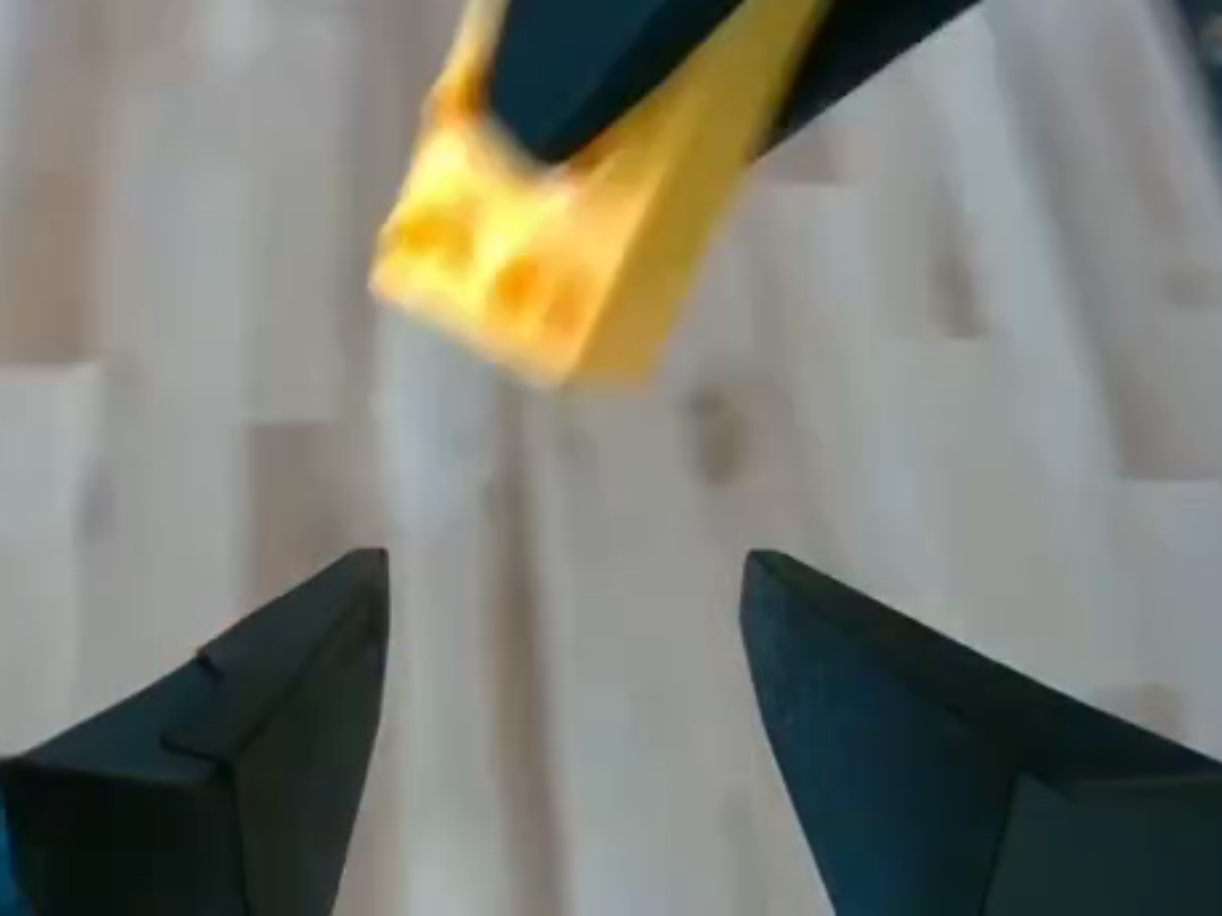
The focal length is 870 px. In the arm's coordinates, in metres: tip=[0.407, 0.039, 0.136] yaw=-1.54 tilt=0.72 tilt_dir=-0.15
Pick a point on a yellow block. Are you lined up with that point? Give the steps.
Yellow block: at (539, 254)
Where the gripper would land if lowered vertically: (457, 688)
Gap right in the image ≈ -0.011 m (measured in the arm's xy plane; from this camera angle, the point appears right of the landing spot)
Gap up in the image ≈ 0.032 m
Image right, in the arm's axes = (cos(yaw), sin(yaw)) = (cos(-1.54), sin(-1.54)) = (0.031, -1.000)
Image up, in the arm's axes = (-sin(yaw), cos(yaw)) = (1.000, 0.031)
Move = gap right · image right + gap up · image up = -0.011 · (0.031, -1.000) + 0.032 · (1.000, 0.031) = (0.032, 0.012) m
Goal = tip + move = (0.407, 0.039) + (0.032, 0.012) = (0.439, 0.051) m
Length of the move = √(0.032² + 0.012²) = 0.034 m
Lined up (within 0.02 m)? 0.034 ≥ 0.02, so no
